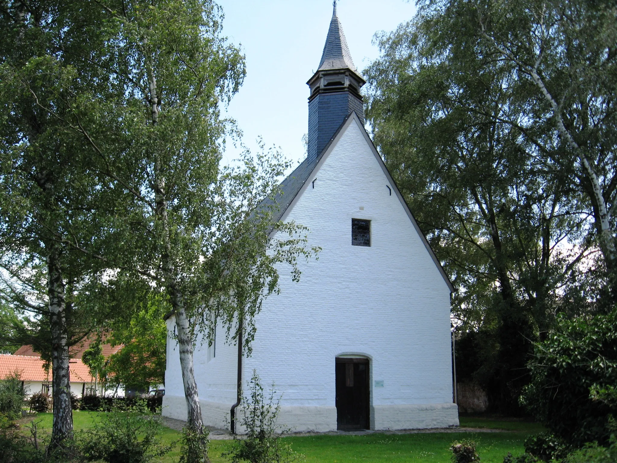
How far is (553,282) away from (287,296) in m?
8.17

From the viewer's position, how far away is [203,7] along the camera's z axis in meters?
12.1

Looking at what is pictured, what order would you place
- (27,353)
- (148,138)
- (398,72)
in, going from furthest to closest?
(27,353), (398,72), (148,138)

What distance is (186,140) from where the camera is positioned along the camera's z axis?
1035 cm

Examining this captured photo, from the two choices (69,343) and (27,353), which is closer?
(69,343)

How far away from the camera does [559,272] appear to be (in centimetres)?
1683

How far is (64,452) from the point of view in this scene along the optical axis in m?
9.16

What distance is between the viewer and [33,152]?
10.5m

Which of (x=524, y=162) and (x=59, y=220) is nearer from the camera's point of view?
(x=59, y=220)

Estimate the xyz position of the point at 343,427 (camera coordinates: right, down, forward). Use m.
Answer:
(1.07, 5.91, 16.08)

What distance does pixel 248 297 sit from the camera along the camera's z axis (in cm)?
1045

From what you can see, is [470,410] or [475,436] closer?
[475,436]

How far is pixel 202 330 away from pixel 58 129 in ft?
16.1

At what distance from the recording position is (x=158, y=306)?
412 inches

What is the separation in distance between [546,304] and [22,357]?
42.5 meters

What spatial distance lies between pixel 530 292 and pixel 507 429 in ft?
15.0

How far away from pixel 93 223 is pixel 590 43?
46.2 feet

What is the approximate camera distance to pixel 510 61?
17.7 metres

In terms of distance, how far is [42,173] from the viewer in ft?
37.1

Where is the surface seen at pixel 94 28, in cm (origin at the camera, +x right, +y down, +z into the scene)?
(-471, -447, 1171)

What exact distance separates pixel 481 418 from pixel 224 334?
40.2ft

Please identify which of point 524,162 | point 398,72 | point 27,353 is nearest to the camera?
point 524,162

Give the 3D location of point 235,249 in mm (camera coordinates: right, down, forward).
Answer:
(-1438, 359, 10469)
